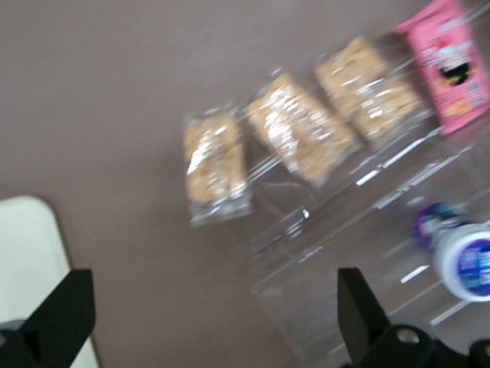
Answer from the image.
Question: quick check: the purple-lidded canister at <482, 263> left or right of the tool tip
Answer: It's right for the purple-lidded canister at <482, 263>.

Question: After a 0.1 m push forward along its pointing axis, is the end effector still shy of the purple-lidded canister at <482, 263>?
Answer: Yes.

